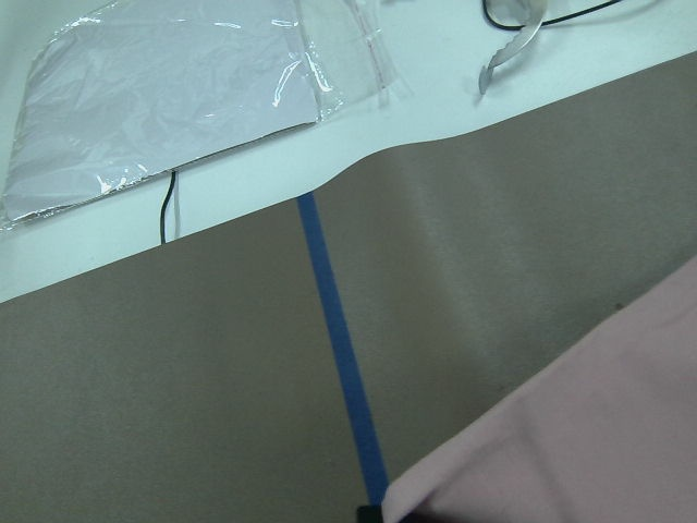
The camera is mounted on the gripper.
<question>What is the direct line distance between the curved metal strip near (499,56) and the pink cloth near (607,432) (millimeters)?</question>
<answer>roughly 237 millimetres</answer>
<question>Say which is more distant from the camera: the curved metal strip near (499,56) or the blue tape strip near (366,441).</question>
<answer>the curved metal strip</answer>
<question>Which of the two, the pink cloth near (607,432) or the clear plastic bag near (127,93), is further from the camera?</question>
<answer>the clear plastic bag</answer>
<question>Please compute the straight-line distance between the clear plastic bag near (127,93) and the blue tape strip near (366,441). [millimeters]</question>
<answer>roughly 365 millimetres</answer>
